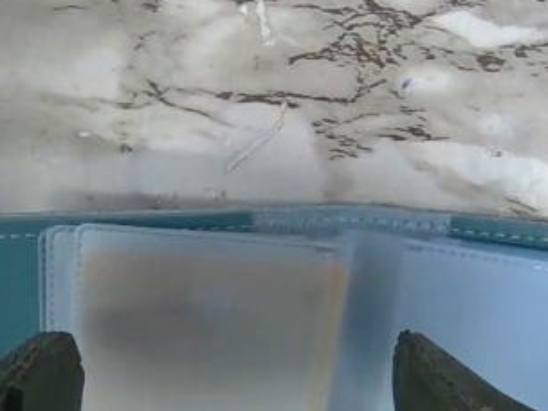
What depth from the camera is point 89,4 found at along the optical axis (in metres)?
0.164

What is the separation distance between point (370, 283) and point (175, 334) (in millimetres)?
42

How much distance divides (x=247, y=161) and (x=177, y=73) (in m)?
0.024

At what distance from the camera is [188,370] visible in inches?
6.56

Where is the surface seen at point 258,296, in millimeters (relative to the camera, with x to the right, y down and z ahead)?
(-3, 19, 160)

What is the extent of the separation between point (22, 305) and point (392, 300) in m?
0.077

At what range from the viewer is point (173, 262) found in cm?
15.9

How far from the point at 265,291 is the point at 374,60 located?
51 mm

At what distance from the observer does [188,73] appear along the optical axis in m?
0.165

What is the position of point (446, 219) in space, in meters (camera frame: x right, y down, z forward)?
(0.036, 0.003, 0.164)

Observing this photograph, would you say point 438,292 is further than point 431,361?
Yes

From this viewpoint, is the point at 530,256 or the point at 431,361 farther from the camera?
the point at 530,256

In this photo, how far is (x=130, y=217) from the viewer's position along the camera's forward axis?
176 millimetres

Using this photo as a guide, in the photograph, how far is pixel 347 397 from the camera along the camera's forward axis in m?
0.167

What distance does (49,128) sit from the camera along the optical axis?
17.4 cm

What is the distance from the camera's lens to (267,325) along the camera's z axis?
162 mm

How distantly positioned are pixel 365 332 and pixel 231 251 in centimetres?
3.3

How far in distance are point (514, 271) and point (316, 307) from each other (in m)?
0.040

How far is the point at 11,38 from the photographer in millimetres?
170

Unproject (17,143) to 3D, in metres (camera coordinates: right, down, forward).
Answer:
(-0.058, -0.014, 0.177)
